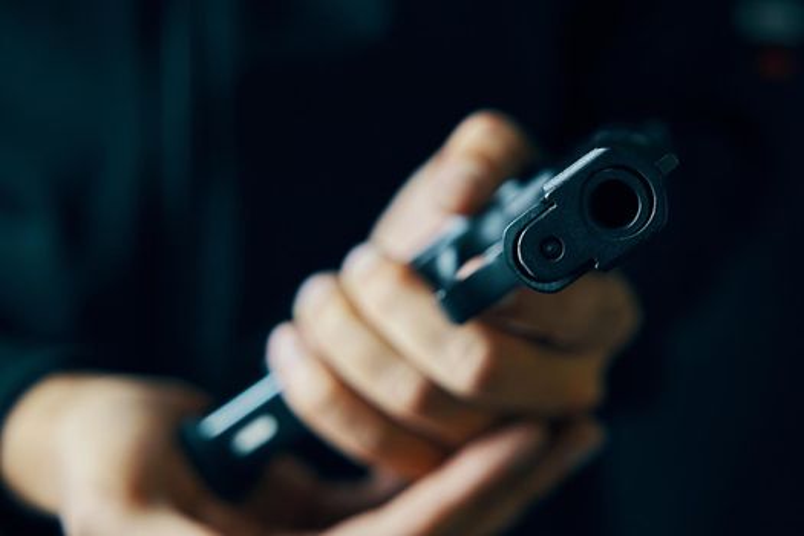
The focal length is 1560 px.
What's the grasp width for the gun barrel opening?
=> Probably around 0.4 in.
Depth reading at the gun barrel opening?
=> The gun barrel opening sits about 13.1 in away.
